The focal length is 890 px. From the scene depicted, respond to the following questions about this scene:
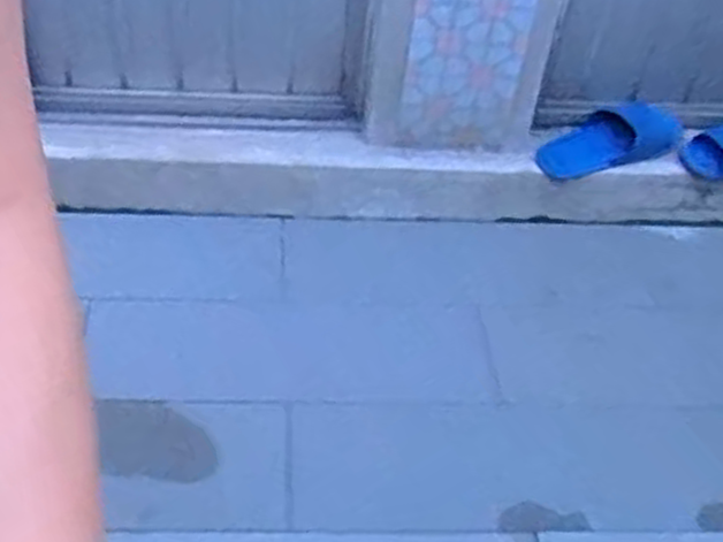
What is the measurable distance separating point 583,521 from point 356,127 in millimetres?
764

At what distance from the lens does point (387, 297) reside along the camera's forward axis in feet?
5.124

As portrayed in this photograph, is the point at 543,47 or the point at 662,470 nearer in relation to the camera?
the point at 662,470

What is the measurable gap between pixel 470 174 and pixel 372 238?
0.690 feet

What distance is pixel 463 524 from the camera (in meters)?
1.229

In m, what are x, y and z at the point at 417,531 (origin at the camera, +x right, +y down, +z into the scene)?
(0.074, 0.345, 1.194)

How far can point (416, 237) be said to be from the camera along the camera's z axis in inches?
64.81

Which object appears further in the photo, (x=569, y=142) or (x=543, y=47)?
(x=569, y=142)

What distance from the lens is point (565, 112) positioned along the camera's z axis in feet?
5.442

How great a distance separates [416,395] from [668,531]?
1.376ft

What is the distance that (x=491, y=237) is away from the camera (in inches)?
65.26

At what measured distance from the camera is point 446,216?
5.409ft

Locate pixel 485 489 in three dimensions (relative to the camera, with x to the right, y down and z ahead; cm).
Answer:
(17.7, 31.4, 129.8)

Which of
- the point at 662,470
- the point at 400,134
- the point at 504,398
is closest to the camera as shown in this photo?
the point at 662,470

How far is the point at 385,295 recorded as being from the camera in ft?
5.135

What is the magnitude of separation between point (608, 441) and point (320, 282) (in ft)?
1.779

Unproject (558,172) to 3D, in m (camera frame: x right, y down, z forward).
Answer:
(0.353, -0.178, 1.628)

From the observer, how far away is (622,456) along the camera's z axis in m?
1.335

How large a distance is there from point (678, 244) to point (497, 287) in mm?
370

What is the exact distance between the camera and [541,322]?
5.203ft

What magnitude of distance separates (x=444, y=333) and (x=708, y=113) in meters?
0.630

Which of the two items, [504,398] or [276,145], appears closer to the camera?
[504,398]

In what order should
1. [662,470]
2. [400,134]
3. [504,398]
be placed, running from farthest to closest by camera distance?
[400,134] > [504,398] > [662,470]
